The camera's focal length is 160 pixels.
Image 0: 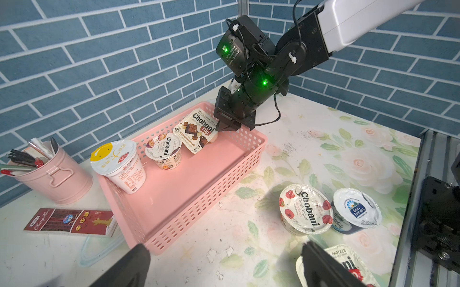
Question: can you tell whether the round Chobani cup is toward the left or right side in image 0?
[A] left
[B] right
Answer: B

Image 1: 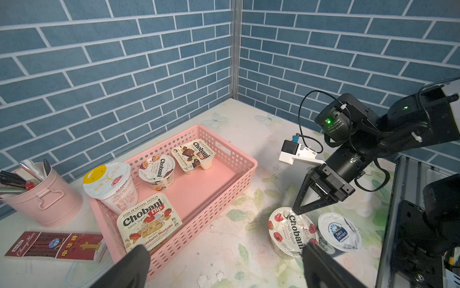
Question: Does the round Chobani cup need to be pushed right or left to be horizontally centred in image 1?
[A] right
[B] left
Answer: A

